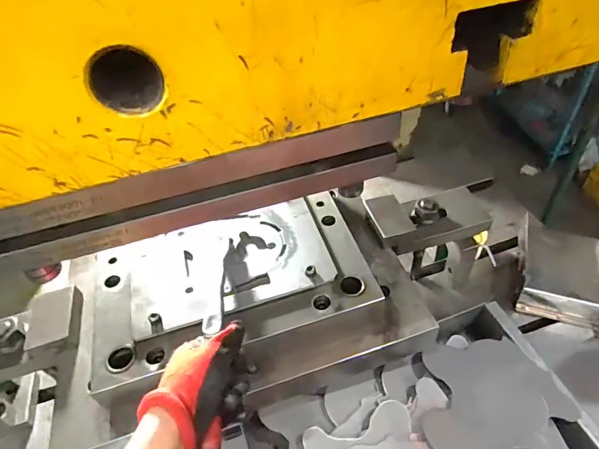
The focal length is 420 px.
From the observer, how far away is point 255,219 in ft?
1.912

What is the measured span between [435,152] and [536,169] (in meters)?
0.692

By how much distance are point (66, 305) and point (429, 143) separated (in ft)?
6.083

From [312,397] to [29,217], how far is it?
41.7cm

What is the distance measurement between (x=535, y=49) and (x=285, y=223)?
1.335ft

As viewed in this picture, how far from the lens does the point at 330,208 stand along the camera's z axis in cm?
58.1

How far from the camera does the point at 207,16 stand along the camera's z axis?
0.144m

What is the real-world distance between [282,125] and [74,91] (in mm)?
76

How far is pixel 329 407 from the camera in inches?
21.48

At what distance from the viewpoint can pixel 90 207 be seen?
11.17 inches

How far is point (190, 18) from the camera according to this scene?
0.468 ft

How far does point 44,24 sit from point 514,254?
2.543 feet

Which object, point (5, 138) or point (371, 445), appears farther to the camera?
point (371, 445)

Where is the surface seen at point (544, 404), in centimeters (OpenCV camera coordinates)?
(30.3, 22.2, 50.4)

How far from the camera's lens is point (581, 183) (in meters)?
2.262

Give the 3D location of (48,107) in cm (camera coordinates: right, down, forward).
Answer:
(-8.5, -4.0, 14.9)

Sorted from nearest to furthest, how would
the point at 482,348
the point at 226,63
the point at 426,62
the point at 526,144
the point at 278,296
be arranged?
1. the point at 226,63
2. the point at 426,62
3. the point at 278,296
4. the point at 482,348
5. the point at 526,144

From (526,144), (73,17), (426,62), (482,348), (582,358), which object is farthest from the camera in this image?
(526,144)

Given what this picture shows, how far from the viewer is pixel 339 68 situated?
0.559 ft

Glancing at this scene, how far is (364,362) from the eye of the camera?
57.6cm

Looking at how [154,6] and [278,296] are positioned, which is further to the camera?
[278,296]

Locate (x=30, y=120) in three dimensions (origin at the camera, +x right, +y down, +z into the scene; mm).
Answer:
(-91, -36, 150)

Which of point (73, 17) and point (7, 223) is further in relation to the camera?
point (7, 223)
